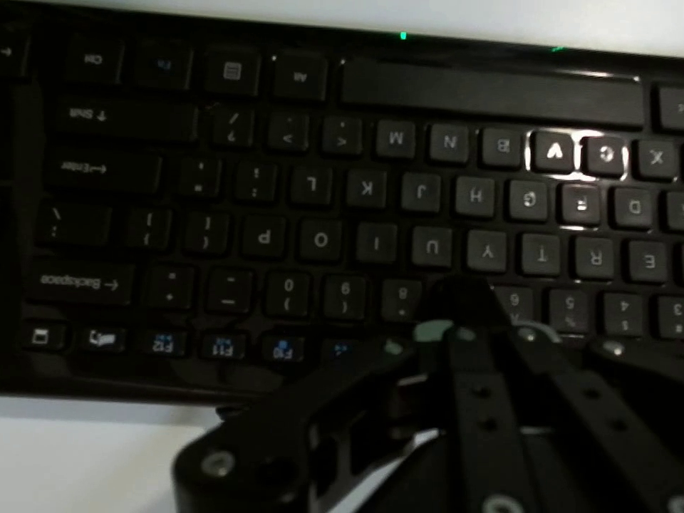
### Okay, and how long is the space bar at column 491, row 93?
Around 10.9cm, longest side.

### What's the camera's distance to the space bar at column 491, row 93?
I'd say 18.9cm.

